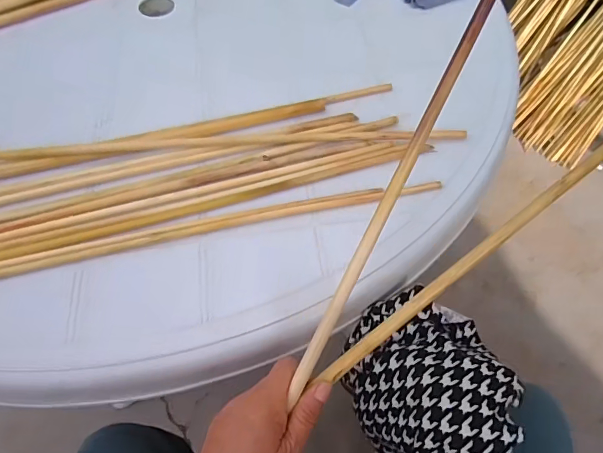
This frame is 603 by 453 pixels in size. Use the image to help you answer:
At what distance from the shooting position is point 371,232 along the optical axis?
0.295m

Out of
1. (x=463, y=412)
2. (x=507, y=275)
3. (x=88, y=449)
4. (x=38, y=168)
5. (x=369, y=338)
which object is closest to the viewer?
(x=463, y=412)

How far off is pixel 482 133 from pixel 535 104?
3.036 ft

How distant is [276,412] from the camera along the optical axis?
28.9 cm

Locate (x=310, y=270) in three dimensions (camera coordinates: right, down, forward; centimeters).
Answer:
(1.0, 3.8, 36.8)

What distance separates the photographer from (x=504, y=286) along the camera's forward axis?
1058 mm

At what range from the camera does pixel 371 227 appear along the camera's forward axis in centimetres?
29.5

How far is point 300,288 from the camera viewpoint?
36.0 cm

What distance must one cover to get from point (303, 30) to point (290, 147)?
18.6cm

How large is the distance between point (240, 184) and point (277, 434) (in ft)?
0.728

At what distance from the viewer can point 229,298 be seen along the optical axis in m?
0.358

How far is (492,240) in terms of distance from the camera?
31.9 cm

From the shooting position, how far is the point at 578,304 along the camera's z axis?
1.007 metres

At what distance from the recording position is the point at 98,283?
36.7 centimetres

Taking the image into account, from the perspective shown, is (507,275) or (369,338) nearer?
(369,338)

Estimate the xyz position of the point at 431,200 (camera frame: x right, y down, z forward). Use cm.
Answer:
(12.5, -2.4, 39.5)

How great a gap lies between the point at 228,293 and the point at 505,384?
22.6cm

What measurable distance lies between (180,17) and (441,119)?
34.0 centimetres

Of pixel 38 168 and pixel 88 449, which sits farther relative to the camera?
pixel 88 449

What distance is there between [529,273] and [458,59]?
3.054 ft

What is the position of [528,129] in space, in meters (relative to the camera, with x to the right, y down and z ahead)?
(0.675, -0.286, 1.200)

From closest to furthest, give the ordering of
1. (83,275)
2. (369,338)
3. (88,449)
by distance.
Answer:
(369,338) < (83,275) < (88,449)

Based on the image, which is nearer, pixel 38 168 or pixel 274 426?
pixel 274 426
